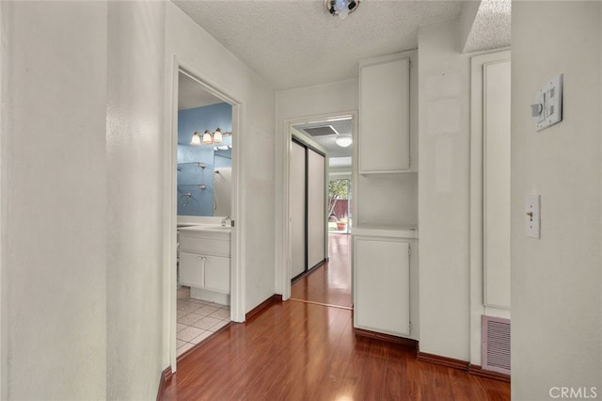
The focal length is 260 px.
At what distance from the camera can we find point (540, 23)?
739mm

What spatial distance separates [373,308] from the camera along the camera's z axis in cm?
231

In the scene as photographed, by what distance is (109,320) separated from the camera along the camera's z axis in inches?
32.9

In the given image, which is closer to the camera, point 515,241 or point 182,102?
point 515,241

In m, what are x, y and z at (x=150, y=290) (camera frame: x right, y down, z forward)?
(-0.79, 0.47, 1.39)

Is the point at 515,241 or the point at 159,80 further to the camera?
the point at 159,80

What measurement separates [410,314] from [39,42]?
2564 millimetres

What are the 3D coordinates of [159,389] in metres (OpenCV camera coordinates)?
(-0.86, 1.15, 1.61)

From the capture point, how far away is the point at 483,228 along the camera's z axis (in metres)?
1.83

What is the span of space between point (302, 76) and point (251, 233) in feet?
5.85

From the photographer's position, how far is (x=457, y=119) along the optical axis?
1.93 m

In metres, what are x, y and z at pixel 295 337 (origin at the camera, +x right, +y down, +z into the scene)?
(-0.05, 1.22, 2.34)

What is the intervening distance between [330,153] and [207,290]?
5.07 meters

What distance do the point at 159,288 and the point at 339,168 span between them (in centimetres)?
840

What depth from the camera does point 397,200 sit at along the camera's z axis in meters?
2.63

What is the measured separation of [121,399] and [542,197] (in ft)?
4.96

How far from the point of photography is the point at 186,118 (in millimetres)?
3799

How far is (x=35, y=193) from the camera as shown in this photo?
22.2 inches

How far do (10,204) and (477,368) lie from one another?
252 centimetres

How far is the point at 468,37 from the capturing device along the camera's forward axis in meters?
1.73

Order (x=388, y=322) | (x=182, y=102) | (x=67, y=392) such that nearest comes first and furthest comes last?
(x=67, y=392) → (x=388, y=322) → (x=182, y=102)

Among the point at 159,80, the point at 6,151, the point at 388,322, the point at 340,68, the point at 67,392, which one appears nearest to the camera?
the point at 6,151

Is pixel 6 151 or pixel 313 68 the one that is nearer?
pixel 6 151
